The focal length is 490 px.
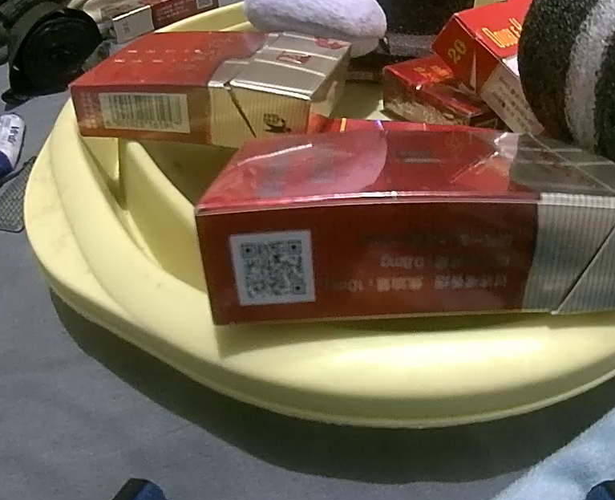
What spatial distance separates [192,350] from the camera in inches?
3.69

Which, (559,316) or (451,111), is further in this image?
(451,111)

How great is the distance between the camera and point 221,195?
8.6 centimetres

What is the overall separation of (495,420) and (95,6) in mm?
440

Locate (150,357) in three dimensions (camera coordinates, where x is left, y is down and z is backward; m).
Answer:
(0.044, 0.028, -0.131)

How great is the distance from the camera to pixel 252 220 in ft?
0.271

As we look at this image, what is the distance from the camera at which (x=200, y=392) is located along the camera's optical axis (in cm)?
12.2

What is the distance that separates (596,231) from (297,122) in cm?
8.7

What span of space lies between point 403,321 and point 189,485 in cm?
6.2

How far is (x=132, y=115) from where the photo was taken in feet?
0.502

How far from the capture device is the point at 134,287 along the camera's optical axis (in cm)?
10.4

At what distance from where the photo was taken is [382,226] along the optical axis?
8.3 centimetres

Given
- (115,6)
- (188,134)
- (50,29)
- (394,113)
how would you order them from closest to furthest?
(188,134)
(394,113)
(50,29)
(115,6)

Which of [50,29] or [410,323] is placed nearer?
[410,323]

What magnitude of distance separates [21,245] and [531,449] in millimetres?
190

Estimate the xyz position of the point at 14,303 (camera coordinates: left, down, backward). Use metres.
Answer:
(0.103, 0.013, -0.151)

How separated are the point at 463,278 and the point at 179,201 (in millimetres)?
85

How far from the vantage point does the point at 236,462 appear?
10.7 centimetres

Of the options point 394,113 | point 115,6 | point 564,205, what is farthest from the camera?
point 115,6

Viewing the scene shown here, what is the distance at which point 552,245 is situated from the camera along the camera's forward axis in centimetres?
8.2

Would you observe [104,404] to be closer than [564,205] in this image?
No

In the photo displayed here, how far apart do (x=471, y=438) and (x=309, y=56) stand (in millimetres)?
127

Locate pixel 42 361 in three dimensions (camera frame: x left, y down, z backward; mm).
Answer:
(81, 29, -132)
